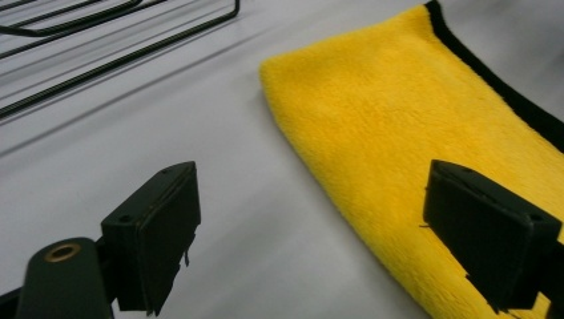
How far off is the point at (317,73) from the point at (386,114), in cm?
5.0cm
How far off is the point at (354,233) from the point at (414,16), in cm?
16.4cm
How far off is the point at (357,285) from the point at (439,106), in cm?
12.2cm
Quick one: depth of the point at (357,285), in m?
I'd say 0.141m.
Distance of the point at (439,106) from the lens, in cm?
About 18.3cm.
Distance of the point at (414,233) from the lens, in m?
Close to 0.145m.
